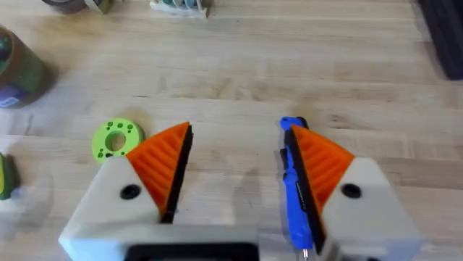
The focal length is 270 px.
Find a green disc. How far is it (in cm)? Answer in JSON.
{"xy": [118, 126], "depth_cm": 47.8}
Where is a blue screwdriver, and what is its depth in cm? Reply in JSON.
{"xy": [298, 221], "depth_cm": 38.2}
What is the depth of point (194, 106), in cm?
49.8
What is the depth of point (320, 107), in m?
0.48
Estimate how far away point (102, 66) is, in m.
0.54
